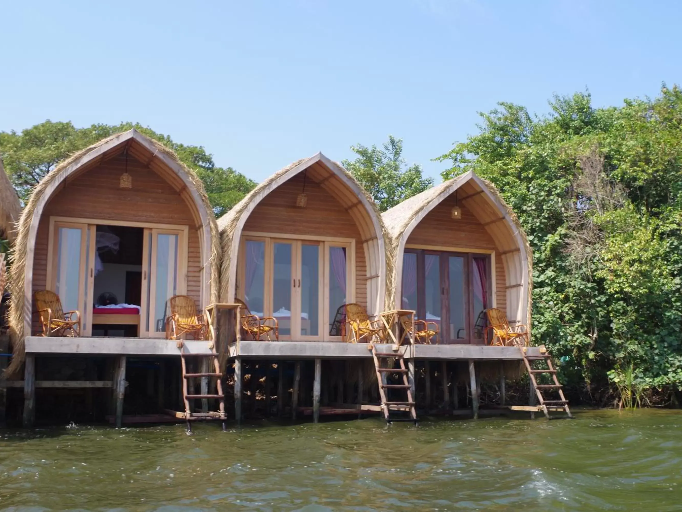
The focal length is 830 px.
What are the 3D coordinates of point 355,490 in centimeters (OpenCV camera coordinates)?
(13, 220, 780)

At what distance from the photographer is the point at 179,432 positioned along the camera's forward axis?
1176 centimetres

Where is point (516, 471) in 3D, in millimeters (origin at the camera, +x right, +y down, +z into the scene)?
(1846, 2265, 8729)

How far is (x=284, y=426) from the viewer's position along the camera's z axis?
12.9m

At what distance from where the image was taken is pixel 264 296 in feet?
46.8

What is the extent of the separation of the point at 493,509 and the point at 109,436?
5.98 m

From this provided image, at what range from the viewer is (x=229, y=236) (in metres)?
13.3

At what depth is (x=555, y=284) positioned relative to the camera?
60.4 ft

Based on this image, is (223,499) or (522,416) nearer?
(223,499)

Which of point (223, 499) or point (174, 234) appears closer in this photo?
point (223, 499)

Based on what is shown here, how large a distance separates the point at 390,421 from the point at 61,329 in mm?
5193

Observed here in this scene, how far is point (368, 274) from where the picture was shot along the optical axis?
14.8 m

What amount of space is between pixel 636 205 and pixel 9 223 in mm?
13546

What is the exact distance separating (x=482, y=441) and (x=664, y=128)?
40.6ft

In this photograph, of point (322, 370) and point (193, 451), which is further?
point (322, 370)

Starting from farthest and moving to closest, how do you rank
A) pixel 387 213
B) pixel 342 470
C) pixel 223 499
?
1. pixel 387 213
2. pixel 342 470
3. pixel 223 499

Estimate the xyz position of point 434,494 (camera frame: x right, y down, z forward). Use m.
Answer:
(0.86, 2.19, 7.63)

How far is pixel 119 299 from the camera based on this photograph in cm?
1817

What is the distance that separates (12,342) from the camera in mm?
11928

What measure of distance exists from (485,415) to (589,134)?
11239 millimetres

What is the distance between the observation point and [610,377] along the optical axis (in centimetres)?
1750

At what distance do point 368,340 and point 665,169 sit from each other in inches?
345

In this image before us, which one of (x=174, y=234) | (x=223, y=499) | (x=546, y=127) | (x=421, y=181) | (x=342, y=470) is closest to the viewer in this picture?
(x=223, y=499)
